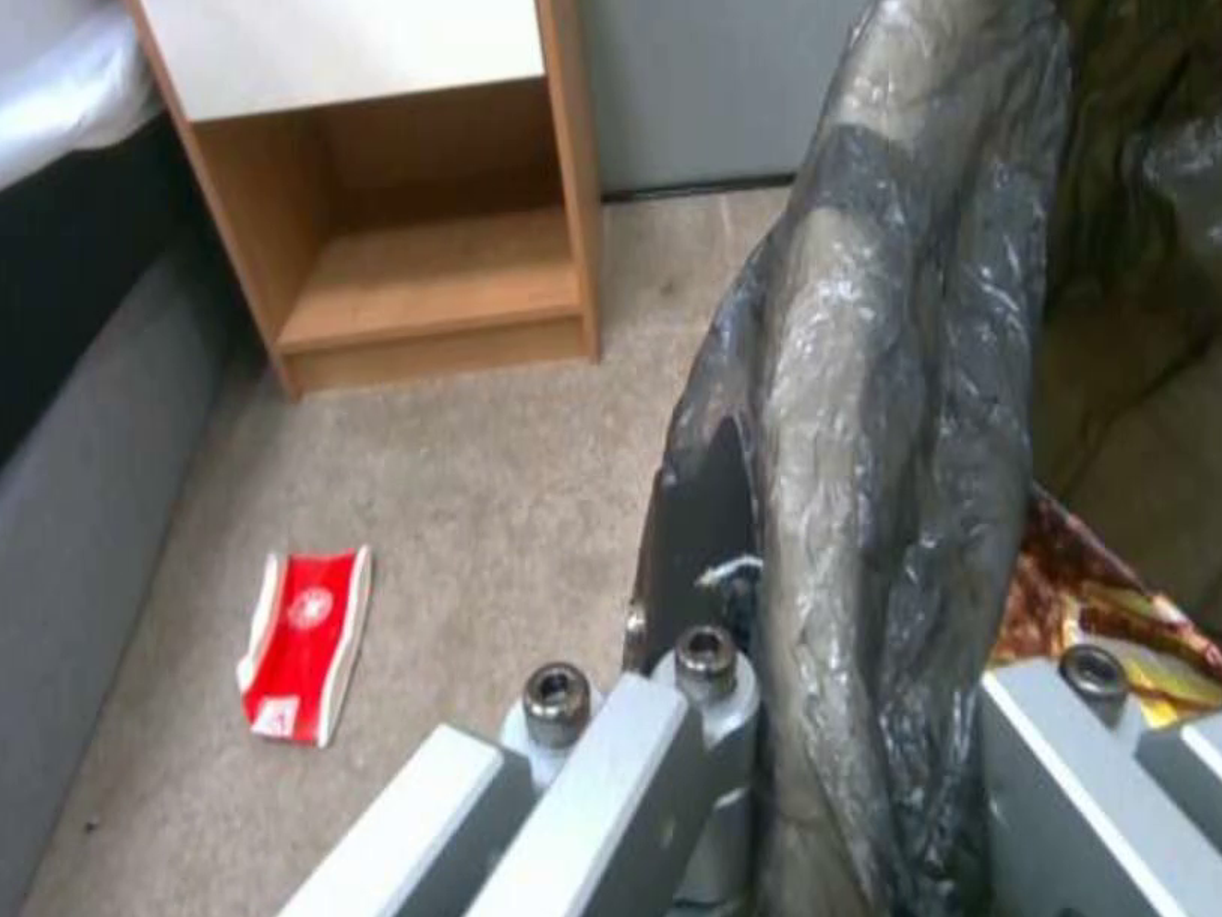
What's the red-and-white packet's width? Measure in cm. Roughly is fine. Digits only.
11
